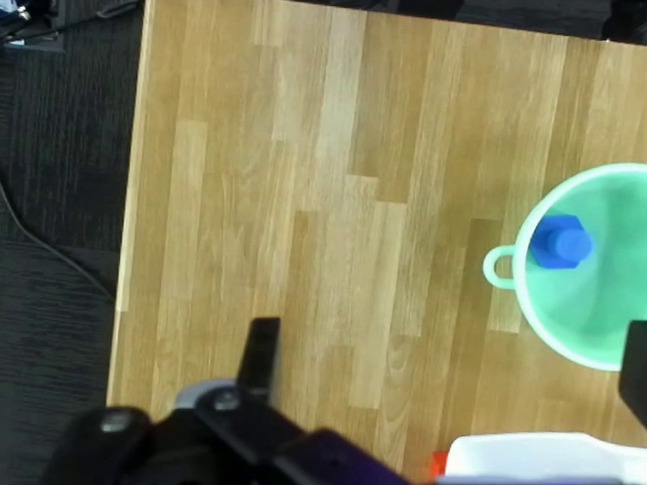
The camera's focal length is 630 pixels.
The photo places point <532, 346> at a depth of 541 mm.
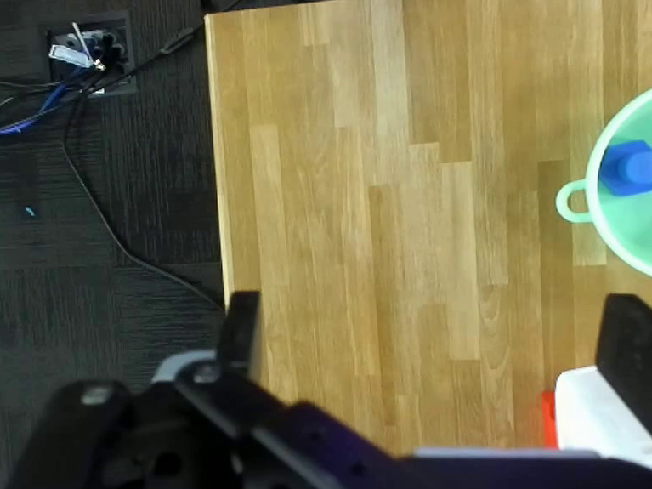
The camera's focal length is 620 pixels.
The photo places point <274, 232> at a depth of 598 mm.
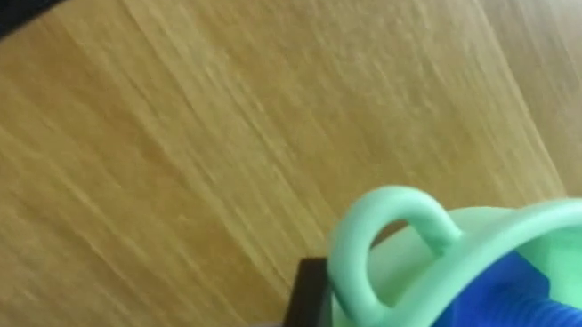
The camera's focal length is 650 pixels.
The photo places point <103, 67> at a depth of 167 mm.
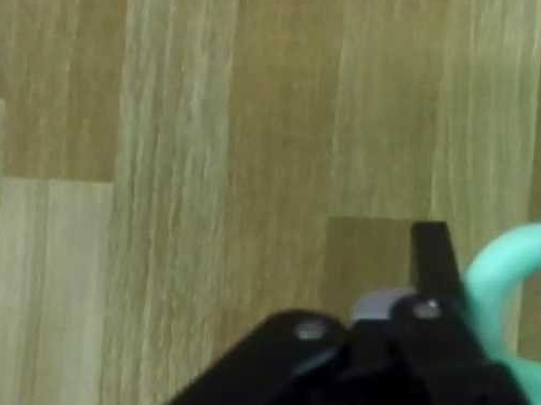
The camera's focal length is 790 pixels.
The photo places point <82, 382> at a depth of 220 mm.
